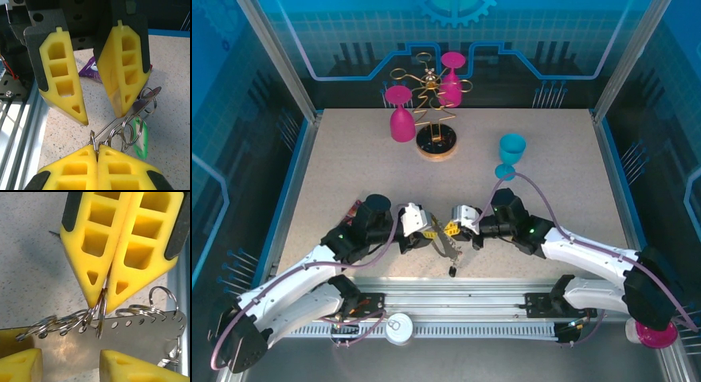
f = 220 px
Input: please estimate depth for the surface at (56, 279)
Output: The surface at (56, 279) sits about 32.4 cm away.
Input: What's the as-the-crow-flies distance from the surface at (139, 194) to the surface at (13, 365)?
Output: Roughly 8.0 cm.
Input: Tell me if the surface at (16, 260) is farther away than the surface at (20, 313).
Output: Yes
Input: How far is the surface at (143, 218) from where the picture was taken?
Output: 9.1 cm or so.
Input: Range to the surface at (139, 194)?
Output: Somewhere near 8.9 cm.
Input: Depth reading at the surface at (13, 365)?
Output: The depth is 7.3 cm.
